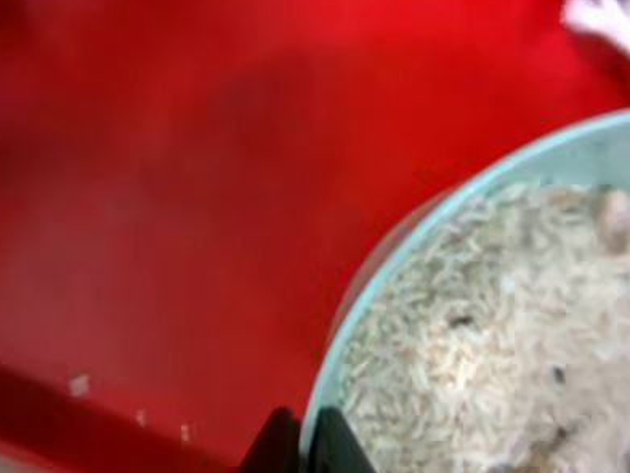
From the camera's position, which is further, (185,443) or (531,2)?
(185,443)

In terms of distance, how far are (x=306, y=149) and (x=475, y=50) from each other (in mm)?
46

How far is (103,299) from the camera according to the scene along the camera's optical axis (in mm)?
135

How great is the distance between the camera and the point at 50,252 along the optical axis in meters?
0.133

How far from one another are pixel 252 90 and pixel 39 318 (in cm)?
8.3

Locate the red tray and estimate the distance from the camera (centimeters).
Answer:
[101, 145], 12.8 centimeters

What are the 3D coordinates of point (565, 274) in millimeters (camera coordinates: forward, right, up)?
(112, 54, -8)

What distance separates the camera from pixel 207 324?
0.136 m

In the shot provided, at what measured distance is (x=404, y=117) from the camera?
0.126 metres

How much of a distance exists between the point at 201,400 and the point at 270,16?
10.0 cm

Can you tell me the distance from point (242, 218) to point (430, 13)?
0.216 ft

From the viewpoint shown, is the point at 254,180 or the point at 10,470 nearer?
the point at 254,180

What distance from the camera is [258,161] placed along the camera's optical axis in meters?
0.128

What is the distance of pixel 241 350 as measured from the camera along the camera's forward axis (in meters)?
0.138

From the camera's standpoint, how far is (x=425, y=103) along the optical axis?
125 millimetres

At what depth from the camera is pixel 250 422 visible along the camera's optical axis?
0.465 feet

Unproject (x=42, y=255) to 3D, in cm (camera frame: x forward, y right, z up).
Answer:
(13.3, -7.1, -0.5)
